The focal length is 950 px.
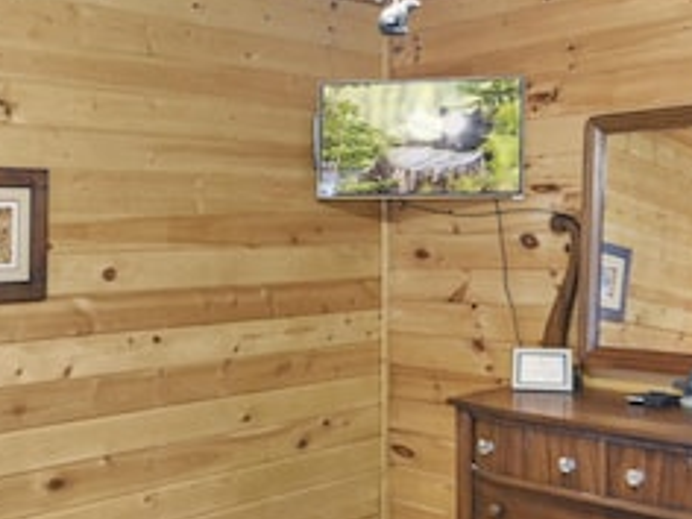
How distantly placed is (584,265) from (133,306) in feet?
4.79

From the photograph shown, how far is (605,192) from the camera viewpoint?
124 inches

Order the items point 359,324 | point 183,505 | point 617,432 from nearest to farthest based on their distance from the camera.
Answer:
point 617,432
point 183,505
point 359,324

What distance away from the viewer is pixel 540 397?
3.00 meters

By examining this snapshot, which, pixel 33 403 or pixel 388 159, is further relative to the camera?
pixel 388 159

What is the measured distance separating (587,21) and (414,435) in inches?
63.5

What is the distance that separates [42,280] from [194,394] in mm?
682

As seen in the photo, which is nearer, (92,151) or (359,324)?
(92,151)

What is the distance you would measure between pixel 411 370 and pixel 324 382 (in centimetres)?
36

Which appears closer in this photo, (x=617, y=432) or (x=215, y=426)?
(x=617, y=432)

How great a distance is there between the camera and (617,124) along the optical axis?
3.12 meters

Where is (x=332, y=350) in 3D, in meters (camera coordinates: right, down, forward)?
(-0.06, 0.34, 3.57)

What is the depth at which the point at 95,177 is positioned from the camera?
285 cm

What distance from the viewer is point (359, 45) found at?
371 cm

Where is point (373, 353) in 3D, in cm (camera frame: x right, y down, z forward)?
(10, 37, 372)

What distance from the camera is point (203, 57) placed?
318 centimetres

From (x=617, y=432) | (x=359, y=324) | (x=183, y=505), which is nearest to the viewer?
(x=617, y=432)

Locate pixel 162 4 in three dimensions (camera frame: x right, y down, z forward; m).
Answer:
(-0.60, -0.82, 3.05)

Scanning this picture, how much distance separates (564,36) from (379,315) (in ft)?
4.02

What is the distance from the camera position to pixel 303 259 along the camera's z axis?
11.4ft

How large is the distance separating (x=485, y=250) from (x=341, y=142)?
64 centimetres

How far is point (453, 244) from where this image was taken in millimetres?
3559

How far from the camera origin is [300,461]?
3.45 meters
